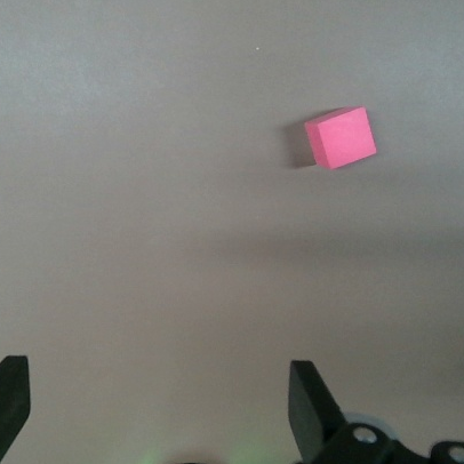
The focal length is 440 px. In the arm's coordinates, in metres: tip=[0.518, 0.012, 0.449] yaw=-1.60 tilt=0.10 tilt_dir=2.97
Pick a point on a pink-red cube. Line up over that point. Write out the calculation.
Pink-red cube: at (340, 135)
Spot straight below the gripper: (184, 202)
Gap right in the image ≈ 0.190 m
Gap up in the image ≈ 0.088 m
Image right, in the arm's axes = (cos(yaw), sin(yaw)) = (cos(-1.60), sin(-1.60)) = (-0.029, -1.000)
Image up, in the arm's axes = (-sin(yaw), cos(yaw)) = (1.000, -0.029)
Move = gap right × image right + gap up × image up = 0.190 × (-0.029, -1.000) + 0.088 × (1.000, -0.029) = (0.082, -0.193) m
New position = tip + move = (0.518, 0.012) + (0.082, -0.193) = (0.600, -0.181) m
Length of the move = √(0.082² + (-0.193)²) = 0.210 m
Lined up already (within 0.02 m)? 0.210 ≥ 0.02, so no
